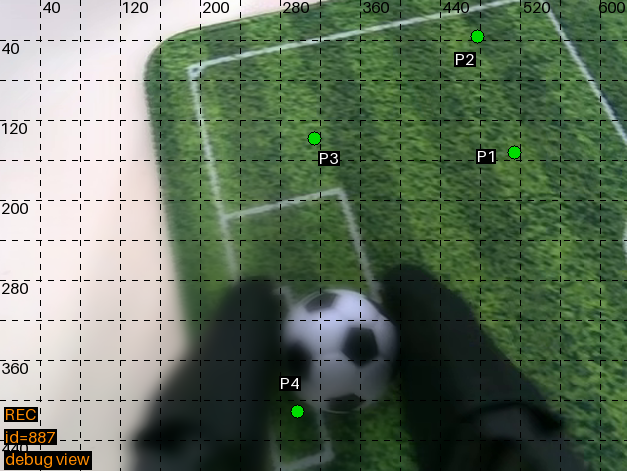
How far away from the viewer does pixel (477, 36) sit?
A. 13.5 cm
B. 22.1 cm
A.
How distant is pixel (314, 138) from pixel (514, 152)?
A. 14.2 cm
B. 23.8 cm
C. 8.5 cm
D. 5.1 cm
D.
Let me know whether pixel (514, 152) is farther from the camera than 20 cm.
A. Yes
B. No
B.
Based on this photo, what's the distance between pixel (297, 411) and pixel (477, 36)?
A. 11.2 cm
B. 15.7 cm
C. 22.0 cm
A.
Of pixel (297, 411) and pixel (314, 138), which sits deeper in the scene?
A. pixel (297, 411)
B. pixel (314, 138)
B.
